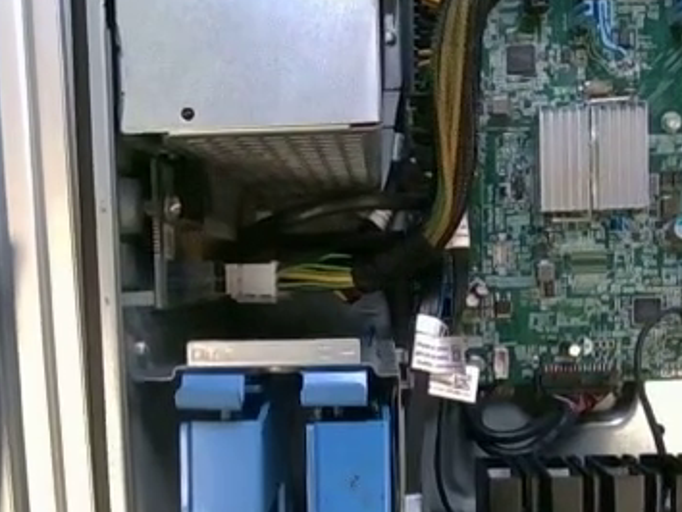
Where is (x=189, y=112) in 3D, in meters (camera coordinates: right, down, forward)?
(-0.036, -0.033, 0.182)

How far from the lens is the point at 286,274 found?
9.87 inches

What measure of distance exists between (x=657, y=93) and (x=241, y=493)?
0.780 ft

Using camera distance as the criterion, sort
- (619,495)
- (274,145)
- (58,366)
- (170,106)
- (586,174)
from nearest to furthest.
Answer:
(170,106)
(274,145)
(619,495)
(586,174)
(58,366)

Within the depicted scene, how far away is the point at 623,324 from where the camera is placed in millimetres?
316

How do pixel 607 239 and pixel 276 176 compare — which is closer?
pixel 276 176

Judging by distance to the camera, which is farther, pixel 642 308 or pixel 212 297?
pixel 642 308

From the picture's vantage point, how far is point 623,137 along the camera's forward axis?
1.004 ft

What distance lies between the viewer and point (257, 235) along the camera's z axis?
26.0cm

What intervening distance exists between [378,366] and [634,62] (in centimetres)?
19.9

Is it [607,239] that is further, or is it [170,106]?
[607,239]

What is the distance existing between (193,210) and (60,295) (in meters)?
0.164

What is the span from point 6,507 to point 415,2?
29.4cm

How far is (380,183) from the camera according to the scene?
0.292m

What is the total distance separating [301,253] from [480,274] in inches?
3.45

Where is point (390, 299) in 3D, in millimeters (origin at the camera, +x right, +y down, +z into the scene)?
(20, 18, 314)

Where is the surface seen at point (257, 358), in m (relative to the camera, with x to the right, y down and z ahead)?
(-0.021, 0.026, 0.189)

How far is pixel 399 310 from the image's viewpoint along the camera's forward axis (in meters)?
0.315

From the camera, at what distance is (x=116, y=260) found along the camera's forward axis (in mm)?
179

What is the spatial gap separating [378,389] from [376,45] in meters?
0.083

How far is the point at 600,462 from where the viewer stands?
26.5 cm

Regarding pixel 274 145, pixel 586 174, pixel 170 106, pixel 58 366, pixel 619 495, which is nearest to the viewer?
pixel 170 106

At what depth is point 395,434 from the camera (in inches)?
7.40
